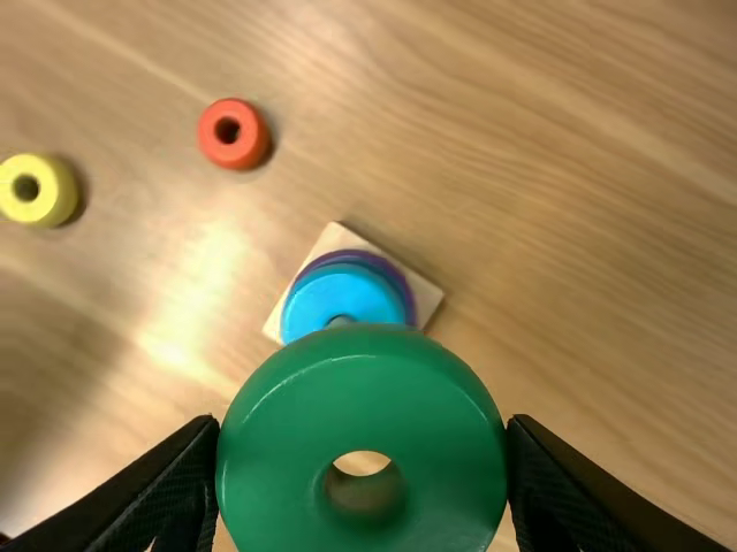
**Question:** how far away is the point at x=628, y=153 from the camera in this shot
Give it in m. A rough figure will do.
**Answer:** 0.28

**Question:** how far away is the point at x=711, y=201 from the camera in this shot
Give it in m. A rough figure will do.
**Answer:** 0.28

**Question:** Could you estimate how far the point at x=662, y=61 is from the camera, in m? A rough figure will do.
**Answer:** 0.28

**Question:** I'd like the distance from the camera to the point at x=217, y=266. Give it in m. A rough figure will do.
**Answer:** 0.30

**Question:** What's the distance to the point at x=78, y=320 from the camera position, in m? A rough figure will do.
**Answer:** 0.31

